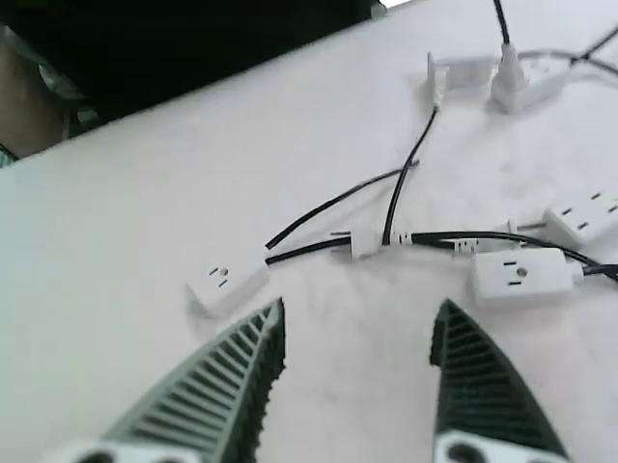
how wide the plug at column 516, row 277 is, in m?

0.030

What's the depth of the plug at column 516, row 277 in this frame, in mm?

242

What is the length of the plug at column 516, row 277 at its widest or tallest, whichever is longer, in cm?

5.9

